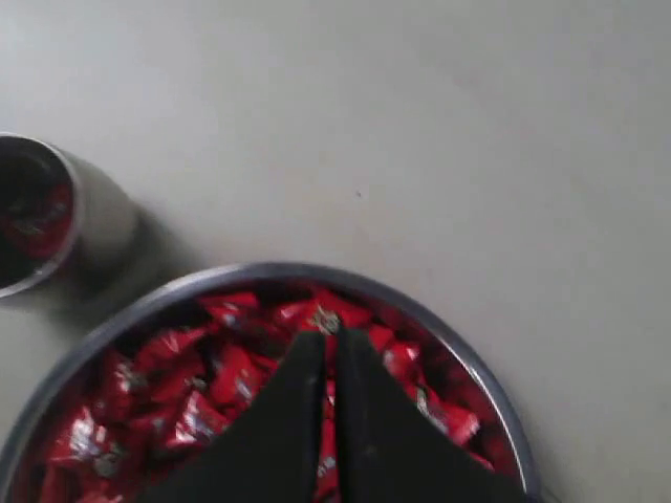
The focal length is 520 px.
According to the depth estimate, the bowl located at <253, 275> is 0.234 m from the camera.
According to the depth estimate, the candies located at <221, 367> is 0.241 m from the camera.
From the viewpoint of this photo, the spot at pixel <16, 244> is 0.234 m away.
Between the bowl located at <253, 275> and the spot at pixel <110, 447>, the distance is 0.090 m.
